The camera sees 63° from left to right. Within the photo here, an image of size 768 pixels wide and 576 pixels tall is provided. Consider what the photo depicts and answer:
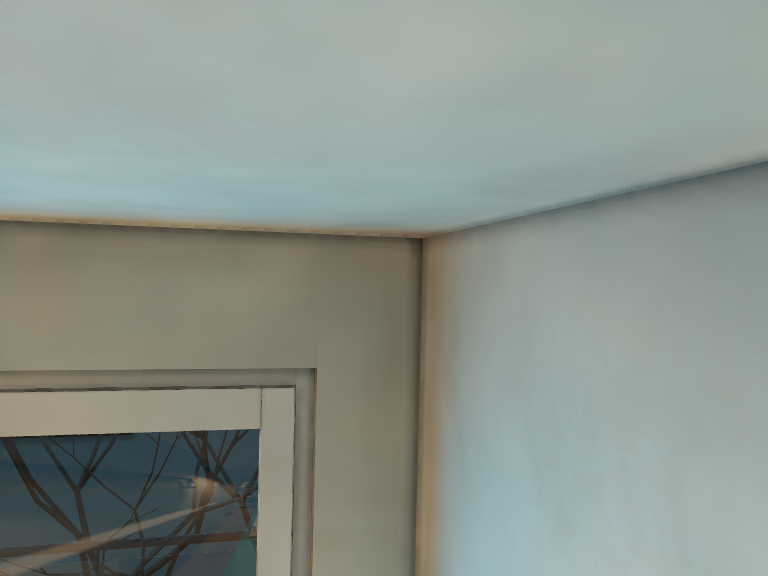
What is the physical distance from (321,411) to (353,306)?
0.942 ft

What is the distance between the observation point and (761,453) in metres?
0.611

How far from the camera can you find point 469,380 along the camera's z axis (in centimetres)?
135.2

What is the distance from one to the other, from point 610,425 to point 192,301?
3.503 feet

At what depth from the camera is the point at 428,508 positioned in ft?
5.262

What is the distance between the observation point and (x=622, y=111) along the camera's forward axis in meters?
0.457

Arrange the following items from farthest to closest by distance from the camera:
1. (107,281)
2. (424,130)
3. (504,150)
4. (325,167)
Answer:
(107,281) > (325,167) > (504,150) > (424,130)

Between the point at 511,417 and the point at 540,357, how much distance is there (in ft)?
0.527

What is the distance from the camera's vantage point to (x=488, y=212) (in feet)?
3.568

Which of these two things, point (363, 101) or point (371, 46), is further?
point (363, 101)

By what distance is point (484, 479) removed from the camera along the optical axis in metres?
1.262

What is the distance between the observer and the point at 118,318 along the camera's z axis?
1519 millimetres

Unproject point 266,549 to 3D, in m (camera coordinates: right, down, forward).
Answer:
(-0.305, 0.680, 1.629)

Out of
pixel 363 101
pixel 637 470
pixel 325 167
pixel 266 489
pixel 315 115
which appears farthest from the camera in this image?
pixel 266 489

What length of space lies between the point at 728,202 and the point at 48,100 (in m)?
0.643

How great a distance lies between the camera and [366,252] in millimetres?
1665

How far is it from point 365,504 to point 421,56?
4.903ft

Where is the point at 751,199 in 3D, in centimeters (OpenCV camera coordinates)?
(36.9, -8.9, 63.0)

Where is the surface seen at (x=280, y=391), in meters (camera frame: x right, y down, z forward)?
(-0.270, 0.270, 1.634)

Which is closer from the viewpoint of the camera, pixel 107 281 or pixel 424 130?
pixel 424 130

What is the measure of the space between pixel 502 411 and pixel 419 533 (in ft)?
2.153

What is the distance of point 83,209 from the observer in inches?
46.97
